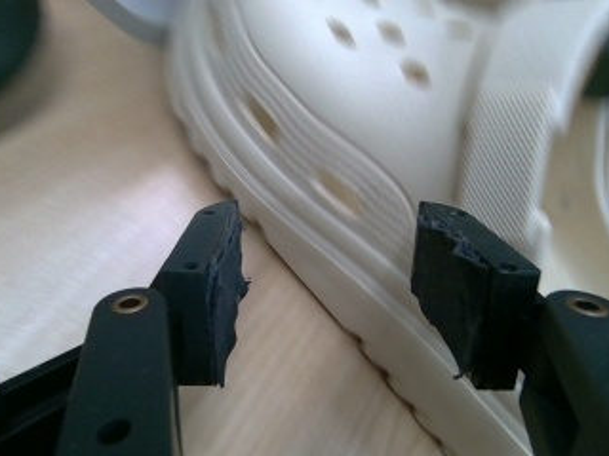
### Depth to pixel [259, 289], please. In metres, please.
0.152 m.

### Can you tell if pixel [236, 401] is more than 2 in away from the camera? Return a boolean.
True

